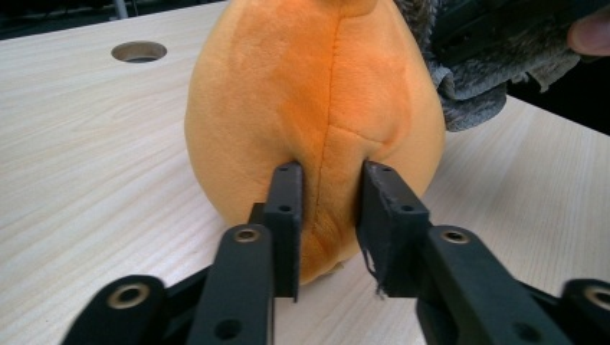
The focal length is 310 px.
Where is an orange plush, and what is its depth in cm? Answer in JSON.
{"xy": [312, 94], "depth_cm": 9.4}
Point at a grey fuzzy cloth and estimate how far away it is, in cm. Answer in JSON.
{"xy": [534, 55], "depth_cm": 13.5}
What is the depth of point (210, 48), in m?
0.106
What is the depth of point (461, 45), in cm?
14.1
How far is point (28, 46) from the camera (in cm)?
28.4
